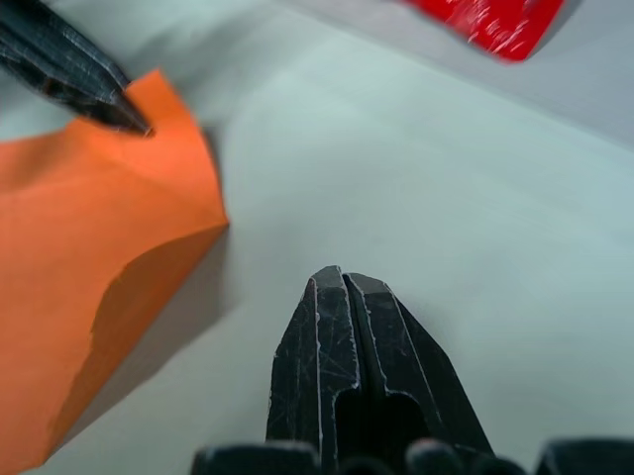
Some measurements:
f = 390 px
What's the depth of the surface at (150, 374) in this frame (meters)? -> 0.114 meters
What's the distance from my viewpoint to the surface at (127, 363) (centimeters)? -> 12.0 centimeters
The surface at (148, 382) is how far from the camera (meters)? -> 0.113 meters
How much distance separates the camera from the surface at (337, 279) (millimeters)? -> 83 millimeters
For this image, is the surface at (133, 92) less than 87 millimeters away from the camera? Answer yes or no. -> No
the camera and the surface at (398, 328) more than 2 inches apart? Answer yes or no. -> Yes
